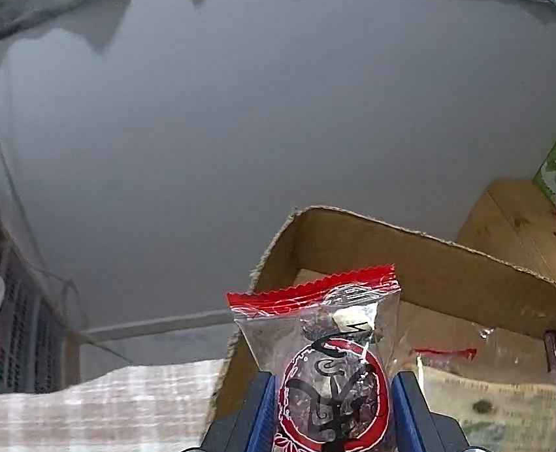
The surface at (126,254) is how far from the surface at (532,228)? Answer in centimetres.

Close to 82.3 centimetres.

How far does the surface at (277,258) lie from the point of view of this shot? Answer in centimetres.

Estimated at 24.2 centimetres.

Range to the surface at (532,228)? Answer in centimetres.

71.4 centimetres from the camera.

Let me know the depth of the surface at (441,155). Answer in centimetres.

It's roughly 72.1 centimetres from the lens.

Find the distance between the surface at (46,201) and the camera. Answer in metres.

About 0.606 metres from the camera.

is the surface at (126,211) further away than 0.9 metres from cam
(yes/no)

No

